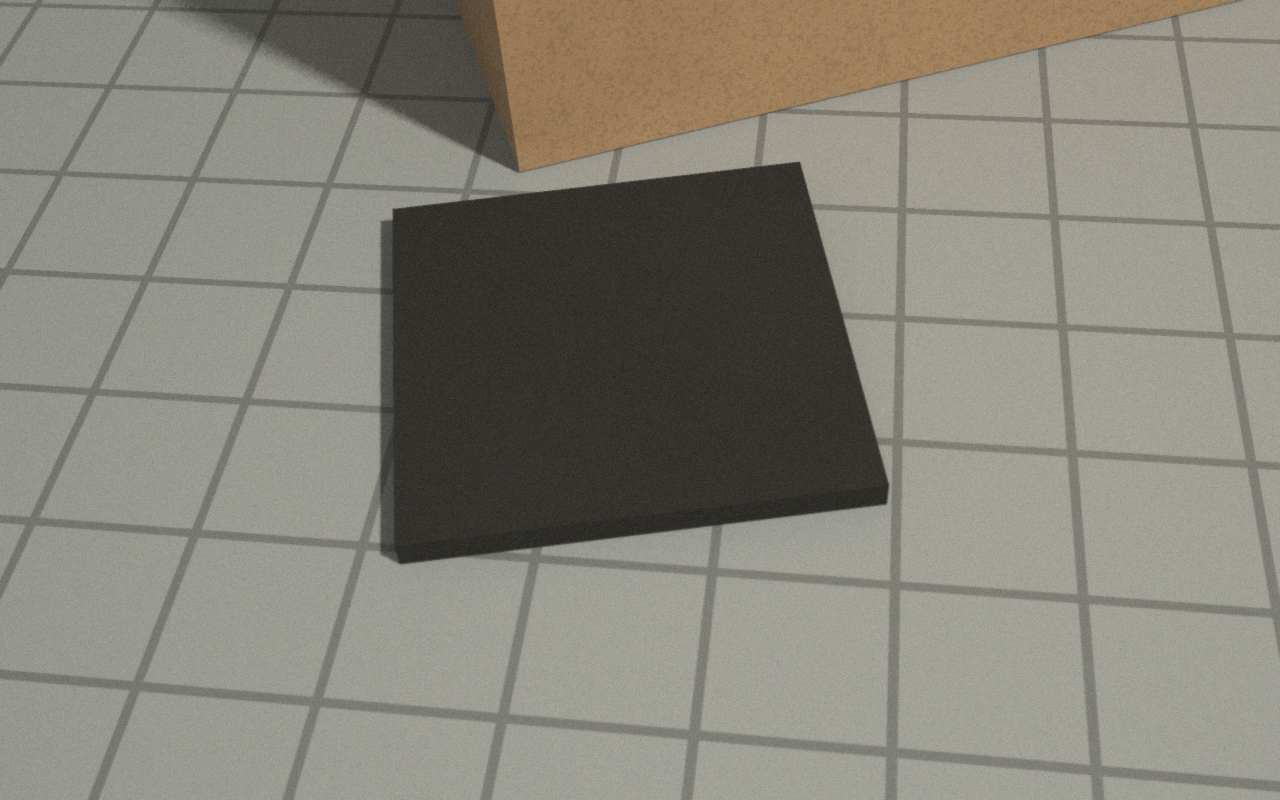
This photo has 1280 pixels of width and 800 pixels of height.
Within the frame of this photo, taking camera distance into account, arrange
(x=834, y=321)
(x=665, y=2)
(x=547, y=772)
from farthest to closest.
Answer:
1. (x=665, y=2)
2. (x=834, y=321)
3. (x=547, y=772)

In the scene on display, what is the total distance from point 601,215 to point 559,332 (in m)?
0.041

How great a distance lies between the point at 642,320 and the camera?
35.5 cm

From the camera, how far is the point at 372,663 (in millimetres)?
307

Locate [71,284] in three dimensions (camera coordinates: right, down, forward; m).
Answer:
(-0.146, -0.030, 0.384)

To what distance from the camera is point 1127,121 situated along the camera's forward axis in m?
0.402

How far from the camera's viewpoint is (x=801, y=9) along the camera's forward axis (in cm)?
38.9

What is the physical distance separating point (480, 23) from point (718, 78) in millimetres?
66

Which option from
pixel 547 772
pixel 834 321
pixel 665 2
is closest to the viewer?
pixel 547 772

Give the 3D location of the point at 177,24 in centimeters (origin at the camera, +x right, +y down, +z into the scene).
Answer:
(-14.1, -11.5, 45.5)

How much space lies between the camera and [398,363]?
0.350 m

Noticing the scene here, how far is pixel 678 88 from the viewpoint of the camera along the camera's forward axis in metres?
0.396

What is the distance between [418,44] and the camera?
44.2cm

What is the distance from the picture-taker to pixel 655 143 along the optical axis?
0.407m

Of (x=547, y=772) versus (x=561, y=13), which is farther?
(x=561, y=13)

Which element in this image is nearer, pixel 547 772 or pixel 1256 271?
pixel 547 772

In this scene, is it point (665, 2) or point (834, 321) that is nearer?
point (834, 321)

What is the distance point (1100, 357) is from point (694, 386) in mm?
96

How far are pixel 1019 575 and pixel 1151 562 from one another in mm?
28

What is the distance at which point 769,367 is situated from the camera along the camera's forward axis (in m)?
0.343

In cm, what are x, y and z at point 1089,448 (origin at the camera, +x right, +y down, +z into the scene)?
(10.0, 1.1, 33.2)

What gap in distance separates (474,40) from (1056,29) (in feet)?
0.541

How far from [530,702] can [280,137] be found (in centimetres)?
19.6
